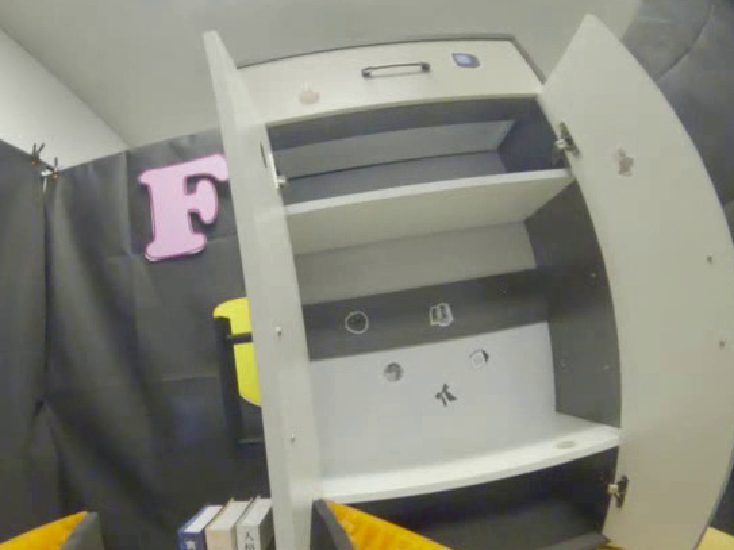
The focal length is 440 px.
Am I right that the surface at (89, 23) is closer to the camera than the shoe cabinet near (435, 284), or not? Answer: no
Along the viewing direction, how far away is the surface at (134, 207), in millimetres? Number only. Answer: 1072
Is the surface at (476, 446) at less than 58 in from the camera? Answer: yes
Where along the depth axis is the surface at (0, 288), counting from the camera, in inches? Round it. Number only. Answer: 34
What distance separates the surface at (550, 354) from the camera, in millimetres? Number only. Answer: 797
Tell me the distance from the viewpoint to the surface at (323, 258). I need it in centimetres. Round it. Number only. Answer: 82
